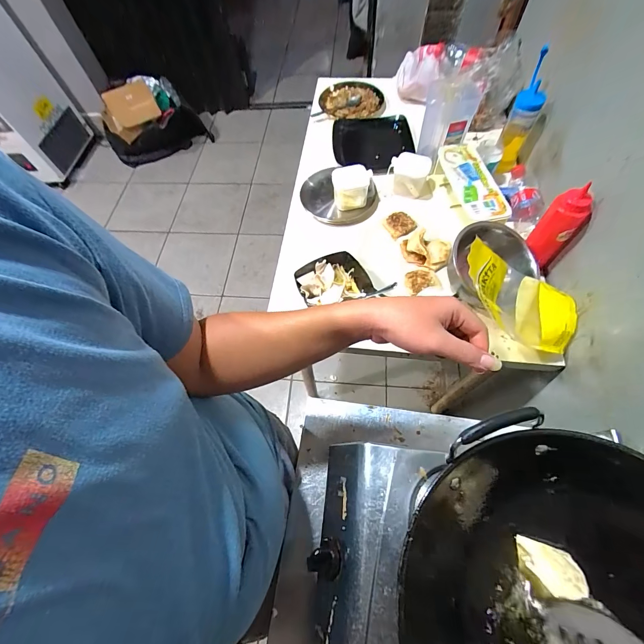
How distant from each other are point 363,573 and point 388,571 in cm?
2.8

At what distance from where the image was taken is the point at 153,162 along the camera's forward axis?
202.8 centimetres

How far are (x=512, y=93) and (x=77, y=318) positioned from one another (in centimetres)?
116.2

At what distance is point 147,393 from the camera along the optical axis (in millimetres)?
218

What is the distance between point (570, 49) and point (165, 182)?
2.074 metres

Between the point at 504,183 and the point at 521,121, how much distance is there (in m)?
0.138

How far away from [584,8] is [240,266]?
4.795ft

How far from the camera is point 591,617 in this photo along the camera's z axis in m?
0.292

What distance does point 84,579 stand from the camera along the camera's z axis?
0.166 metres

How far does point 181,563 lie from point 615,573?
0.418 m

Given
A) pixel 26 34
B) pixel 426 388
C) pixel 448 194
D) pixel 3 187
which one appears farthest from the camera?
pixel 26 34

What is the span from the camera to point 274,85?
232.9 centimetres

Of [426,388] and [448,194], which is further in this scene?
[426,388]

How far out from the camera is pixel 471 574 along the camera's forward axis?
1.147 feet

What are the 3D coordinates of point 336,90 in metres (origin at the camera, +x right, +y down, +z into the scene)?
(0.048, -0.752, 1.036)

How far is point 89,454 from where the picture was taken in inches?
6.83

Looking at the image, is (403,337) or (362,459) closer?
(403,337)

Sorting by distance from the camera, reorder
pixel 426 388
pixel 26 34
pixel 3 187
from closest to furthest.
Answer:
pixel 3 187 < pixel 426 388 < pixel 26 34

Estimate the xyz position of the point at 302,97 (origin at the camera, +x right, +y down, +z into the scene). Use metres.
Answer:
(-0.143, -1.652, 2.346)

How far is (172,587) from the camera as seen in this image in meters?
0.222

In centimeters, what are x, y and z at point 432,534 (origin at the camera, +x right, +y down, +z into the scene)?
(13.2, 25.4, 38.1)

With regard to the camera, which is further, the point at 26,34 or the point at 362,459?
the point at 26,34

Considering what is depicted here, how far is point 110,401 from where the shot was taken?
0.627ft
